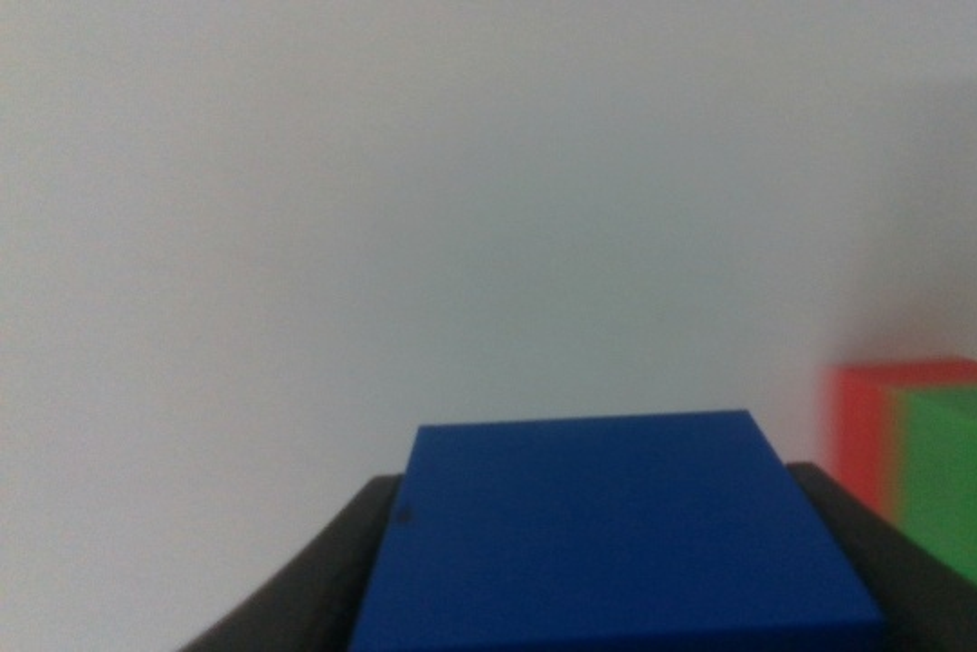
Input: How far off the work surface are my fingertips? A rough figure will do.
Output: 154 millimetres
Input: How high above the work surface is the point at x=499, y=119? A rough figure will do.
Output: 0 millimetres
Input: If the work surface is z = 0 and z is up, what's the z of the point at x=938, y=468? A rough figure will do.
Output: 57 millimetres
